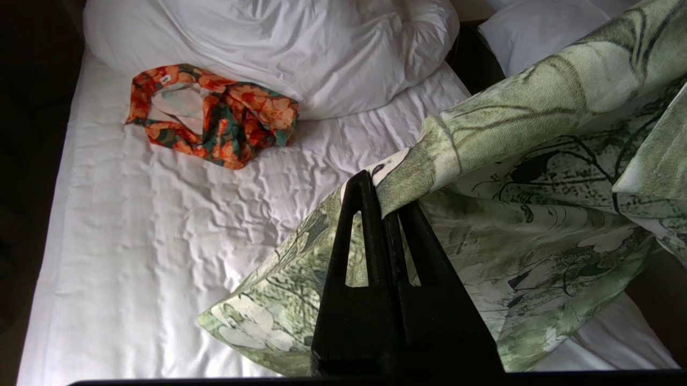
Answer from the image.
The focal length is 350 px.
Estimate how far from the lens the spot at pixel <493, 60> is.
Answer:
62.8 in
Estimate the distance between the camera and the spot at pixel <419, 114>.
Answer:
41.0 in
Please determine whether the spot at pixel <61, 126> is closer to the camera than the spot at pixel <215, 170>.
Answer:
no
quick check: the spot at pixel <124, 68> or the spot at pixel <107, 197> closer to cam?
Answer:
the spot at pixel <107, 197>
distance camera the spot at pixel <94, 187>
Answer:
31.5 in
